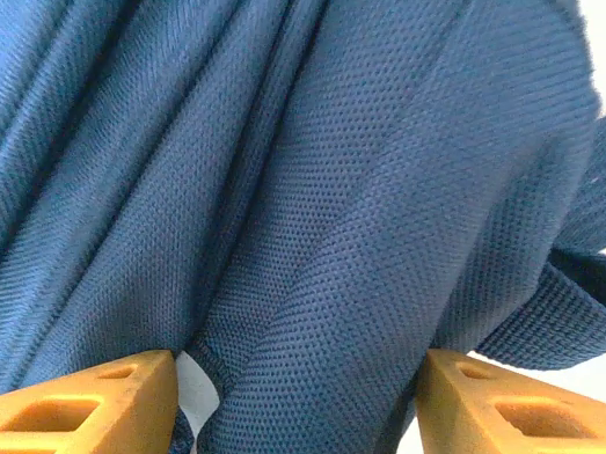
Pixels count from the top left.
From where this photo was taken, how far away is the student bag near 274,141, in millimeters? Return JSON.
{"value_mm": 80}
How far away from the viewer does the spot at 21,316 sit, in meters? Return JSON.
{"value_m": 0.087}
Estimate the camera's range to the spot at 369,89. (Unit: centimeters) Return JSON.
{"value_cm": 6.9}
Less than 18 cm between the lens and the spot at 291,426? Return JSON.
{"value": true}
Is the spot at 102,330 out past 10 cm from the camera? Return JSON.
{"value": false}
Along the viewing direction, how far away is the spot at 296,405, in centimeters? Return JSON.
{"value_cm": 7.8}
